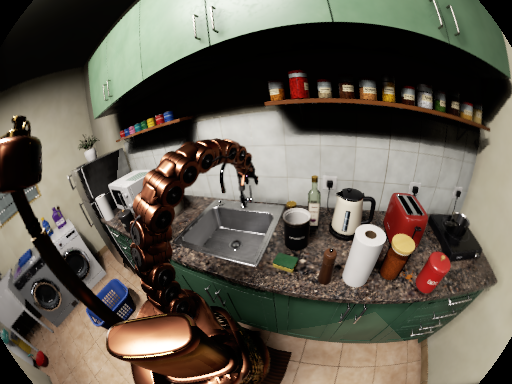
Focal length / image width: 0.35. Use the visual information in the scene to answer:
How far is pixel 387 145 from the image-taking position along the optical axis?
2.441 ft

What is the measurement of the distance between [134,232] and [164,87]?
45.76 inches

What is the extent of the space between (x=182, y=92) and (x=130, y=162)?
44.88 inches

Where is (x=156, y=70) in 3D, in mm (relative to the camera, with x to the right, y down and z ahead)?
(-511, -624, 658)

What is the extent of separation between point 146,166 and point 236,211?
1.107 metres

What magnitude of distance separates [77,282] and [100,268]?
2.295 metres

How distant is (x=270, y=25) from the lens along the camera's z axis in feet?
1.408

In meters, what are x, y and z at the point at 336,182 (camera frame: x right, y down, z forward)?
(0.465, -0.055, 0.950)

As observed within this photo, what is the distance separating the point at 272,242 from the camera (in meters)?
0.849

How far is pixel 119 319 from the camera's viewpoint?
0.331 meters

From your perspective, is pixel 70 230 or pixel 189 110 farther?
pixel 70 230

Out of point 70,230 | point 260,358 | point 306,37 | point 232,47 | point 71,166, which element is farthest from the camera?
point 71,166

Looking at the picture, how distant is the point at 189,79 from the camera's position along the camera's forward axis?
3.178 ft

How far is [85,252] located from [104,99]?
73.90 inches

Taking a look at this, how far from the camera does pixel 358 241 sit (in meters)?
0.473

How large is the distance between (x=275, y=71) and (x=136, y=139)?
1437mm

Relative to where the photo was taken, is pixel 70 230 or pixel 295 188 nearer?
pixel 295 188

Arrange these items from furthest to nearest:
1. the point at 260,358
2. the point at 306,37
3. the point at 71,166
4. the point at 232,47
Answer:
the point at 71,166, the point at 260,358, the point at 232,47, the point at 306,37

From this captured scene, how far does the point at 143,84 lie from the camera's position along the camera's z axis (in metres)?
0.779

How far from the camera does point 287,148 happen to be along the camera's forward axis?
3.204 feet

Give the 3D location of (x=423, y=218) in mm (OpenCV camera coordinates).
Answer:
(724, 114, 516)

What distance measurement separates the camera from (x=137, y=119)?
1306mm

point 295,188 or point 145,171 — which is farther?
point 145,171
